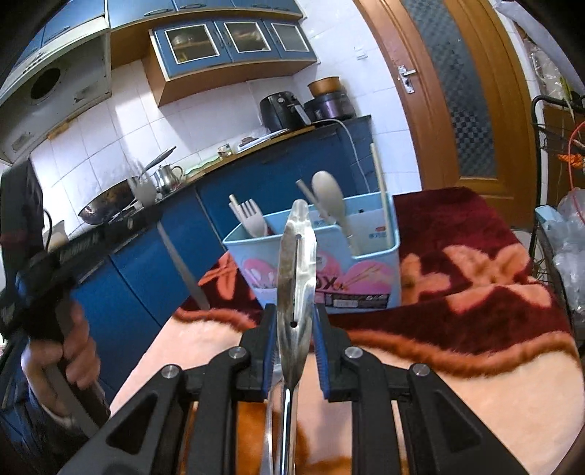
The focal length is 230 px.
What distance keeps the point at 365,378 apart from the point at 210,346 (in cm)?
26.0

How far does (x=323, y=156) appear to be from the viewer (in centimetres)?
110.3

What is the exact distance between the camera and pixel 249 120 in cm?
133.5

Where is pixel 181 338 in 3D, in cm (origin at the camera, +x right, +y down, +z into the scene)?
(-17.5, 15.6, 29.5)

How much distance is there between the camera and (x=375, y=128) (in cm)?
135.0

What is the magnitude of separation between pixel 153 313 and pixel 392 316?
2.538ft

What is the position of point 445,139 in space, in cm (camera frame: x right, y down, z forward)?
(87.3, -58.3, 98.2)

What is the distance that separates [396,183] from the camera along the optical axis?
4.840 feet

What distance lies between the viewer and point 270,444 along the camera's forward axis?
0.412ft

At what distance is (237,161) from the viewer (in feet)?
2.619

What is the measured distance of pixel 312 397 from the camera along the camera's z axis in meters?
0.159

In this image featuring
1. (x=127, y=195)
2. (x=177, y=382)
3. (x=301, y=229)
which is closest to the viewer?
(x=177, y=382)

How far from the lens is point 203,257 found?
772 mm

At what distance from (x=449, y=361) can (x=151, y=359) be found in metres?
0.398

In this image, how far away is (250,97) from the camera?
1310 mm

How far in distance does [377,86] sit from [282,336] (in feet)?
5.137

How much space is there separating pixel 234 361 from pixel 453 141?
1.425 meters

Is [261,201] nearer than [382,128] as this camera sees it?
Yes

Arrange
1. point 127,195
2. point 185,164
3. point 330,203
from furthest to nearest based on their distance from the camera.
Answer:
point 185,164 > point 127,195 > point 330,203

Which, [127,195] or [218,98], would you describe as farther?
[218,98]

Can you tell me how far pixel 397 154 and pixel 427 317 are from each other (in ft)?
4.763

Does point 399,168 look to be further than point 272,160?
Yes

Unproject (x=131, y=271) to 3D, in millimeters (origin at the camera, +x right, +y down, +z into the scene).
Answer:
(-536, 103, 602)
